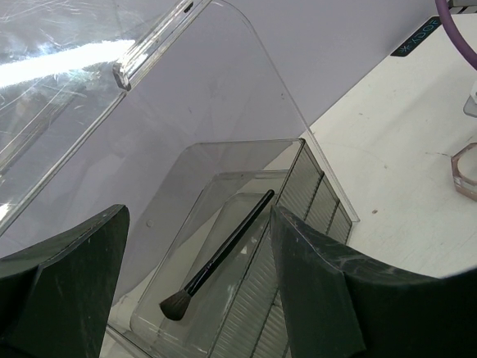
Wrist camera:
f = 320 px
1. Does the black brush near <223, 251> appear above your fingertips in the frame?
No.
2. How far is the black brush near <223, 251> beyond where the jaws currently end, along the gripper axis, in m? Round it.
Close to 0.07 m.
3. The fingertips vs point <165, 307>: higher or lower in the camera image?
The fingertips are higher in the camera image.
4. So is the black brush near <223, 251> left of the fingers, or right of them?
For the black brush near <223, 251>, it's right.
